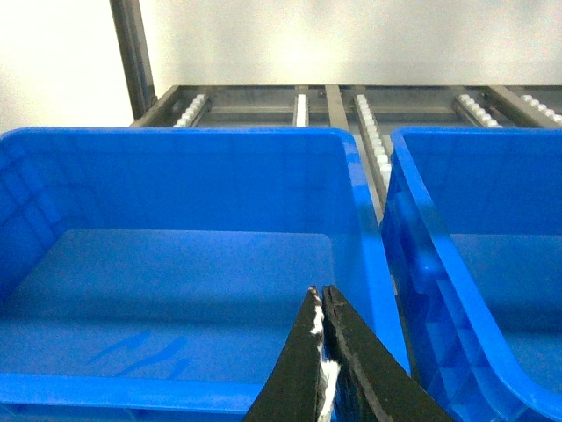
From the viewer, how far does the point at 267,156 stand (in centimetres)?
42.3

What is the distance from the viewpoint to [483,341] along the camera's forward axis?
0.19m

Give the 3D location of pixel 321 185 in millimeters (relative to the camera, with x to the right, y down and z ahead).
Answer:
(41, -44, 442)

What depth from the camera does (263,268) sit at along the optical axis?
1.467 feet

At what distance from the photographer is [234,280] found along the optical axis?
0.43 meters

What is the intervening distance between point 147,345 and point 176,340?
30 millimetres

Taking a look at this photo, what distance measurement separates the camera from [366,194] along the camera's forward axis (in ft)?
1.02

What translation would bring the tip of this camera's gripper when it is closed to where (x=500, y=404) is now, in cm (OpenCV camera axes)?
(10.1, 7.2, 8.2)

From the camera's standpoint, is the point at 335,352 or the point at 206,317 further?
the point at 206,317

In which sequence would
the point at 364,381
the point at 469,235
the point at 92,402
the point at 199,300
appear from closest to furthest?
the point at 364,381 → the point at 92,402 → the point at 199,300 → the point at 469,235

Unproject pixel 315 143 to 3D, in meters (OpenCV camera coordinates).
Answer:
(0.031, -0.089, 0.408)

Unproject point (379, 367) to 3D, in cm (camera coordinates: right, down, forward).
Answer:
(1.8, 2.9, 6.9)

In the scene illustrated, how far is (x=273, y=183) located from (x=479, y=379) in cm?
31.3

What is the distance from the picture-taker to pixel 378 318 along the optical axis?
0.669 feet

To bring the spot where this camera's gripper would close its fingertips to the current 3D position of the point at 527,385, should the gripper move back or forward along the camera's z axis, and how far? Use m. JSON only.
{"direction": "forward", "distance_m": 0.071}

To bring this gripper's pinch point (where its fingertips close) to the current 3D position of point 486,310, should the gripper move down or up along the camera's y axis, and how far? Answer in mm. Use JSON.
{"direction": "down", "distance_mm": 30}

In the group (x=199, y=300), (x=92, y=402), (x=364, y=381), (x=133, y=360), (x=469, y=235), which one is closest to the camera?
(x=364, y=381)

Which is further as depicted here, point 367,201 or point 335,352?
point 367,201

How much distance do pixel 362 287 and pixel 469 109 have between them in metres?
0.86

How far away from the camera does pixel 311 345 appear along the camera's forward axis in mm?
75

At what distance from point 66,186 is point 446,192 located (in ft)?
1.63

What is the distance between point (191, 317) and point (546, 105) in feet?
3.25

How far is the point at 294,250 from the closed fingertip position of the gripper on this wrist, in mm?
368

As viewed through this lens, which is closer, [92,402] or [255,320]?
[92,402]

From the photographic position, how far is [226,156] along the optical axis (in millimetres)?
427

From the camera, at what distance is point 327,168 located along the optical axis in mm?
427

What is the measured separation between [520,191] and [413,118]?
0.57m
